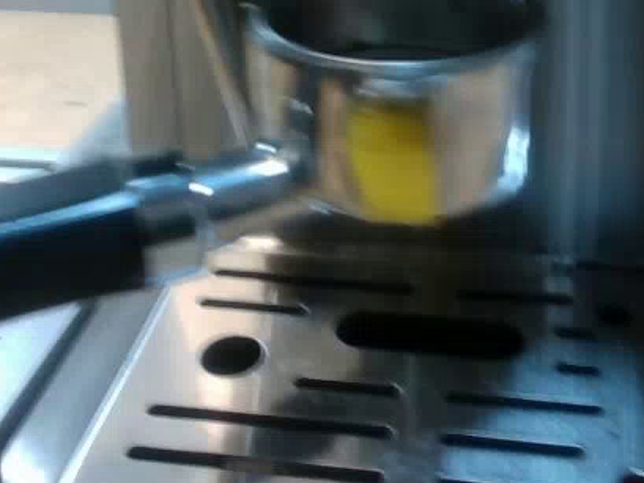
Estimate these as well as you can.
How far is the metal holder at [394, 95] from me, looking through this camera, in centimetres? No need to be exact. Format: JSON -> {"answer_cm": 18}
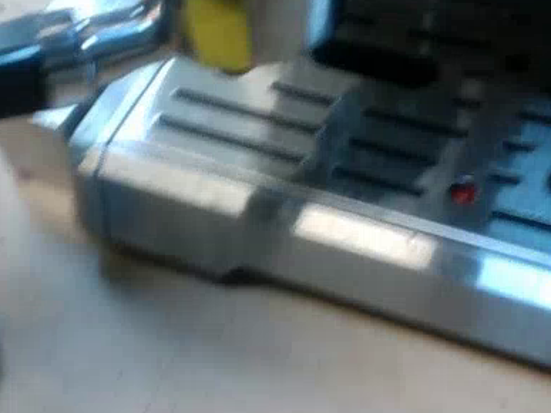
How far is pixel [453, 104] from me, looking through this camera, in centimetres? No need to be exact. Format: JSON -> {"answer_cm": 34}
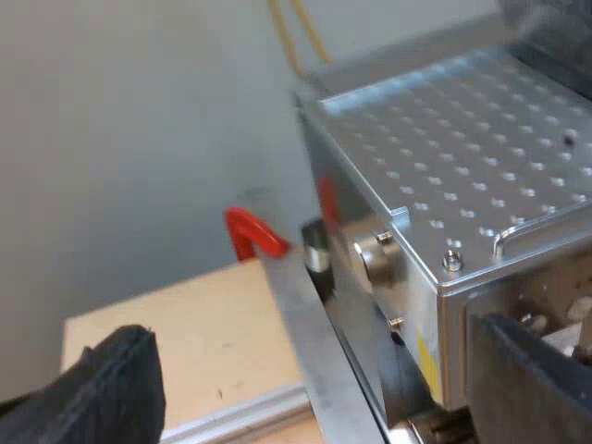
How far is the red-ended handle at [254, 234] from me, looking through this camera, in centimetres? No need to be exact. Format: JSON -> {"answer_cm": 74}
